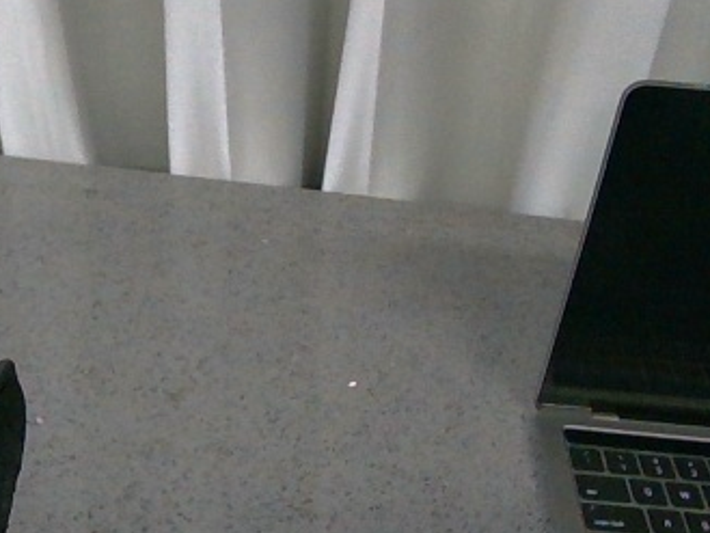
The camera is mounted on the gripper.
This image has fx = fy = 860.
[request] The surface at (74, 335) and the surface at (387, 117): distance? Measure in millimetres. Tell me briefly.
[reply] From the surface at (74, 335) to the surface at (387, 117) it is 275 millimetres.
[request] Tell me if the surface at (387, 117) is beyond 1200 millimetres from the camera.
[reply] no
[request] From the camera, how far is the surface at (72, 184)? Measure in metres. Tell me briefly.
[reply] The range from the camera to the surface at (72, 184) is 0.681 metres.
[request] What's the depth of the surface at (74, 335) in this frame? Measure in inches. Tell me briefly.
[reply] The estimated depth of the surface at (74, 335) from the camera is 20.9 inches.
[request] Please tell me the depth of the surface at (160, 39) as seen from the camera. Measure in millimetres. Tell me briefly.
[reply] The distance from the camera to the surface at (160, 39) is 644 millimetres.
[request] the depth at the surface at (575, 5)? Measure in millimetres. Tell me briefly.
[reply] Along the camera's viewing axis, the surface at (575, 5) is 602 millimetres out.
